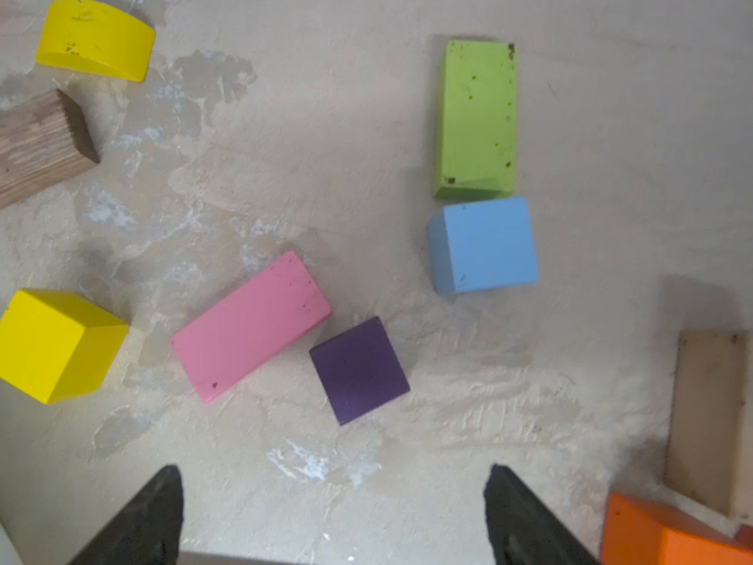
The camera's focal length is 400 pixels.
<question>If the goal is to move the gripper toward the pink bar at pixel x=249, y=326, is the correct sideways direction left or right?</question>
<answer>left</answer>
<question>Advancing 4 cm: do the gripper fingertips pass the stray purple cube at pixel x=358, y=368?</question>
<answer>no</answer>
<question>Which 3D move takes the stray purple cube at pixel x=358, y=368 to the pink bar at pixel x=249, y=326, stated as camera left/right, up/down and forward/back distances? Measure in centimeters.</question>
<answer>left by 4.4; up by 1.5; forward by 0.3</answer>
